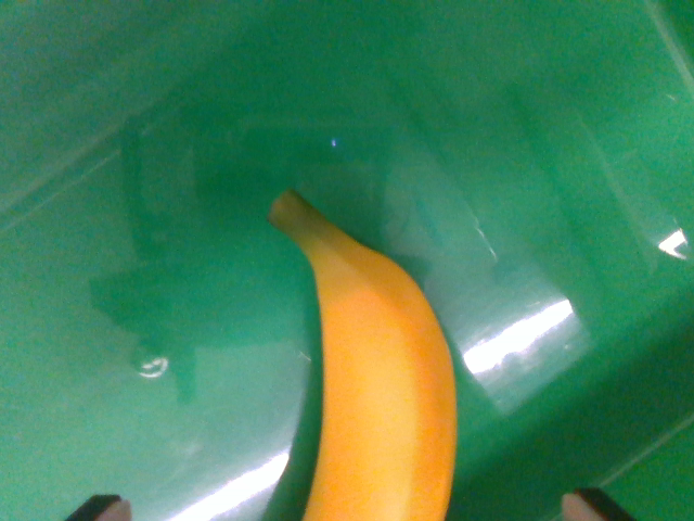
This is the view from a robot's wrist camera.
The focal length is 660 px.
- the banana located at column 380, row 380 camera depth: 0.160 m
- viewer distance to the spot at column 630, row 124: 0.195 m
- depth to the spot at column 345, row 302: 0.161 m
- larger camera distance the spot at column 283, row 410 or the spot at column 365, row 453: the spot at column 283, row 410
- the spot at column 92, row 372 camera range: 0.183 m
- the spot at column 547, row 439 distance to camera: 0.210 m
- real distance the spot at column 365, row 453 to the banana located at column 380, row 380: 0.019 m
